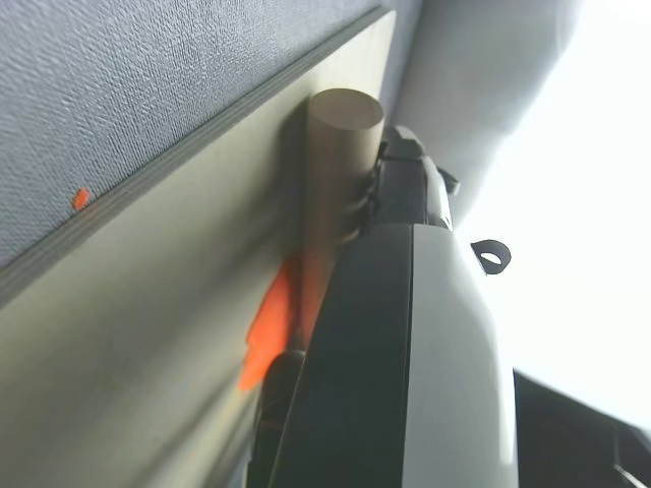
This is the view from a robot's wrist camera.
Between pixel 561,196 and pixel 474,65, the one that lies farther from the camera is pixel 561,196.
Between pixel 530,356 and pixel 477,106, the one that lies farther from the camera is pixel 530,356.
Between pixel 146,301 and pixel 580,95, the one that lies farther from the camera is pixel 580,95.
The distance from the camera to pixel 338,337 comes out to 0.061m.
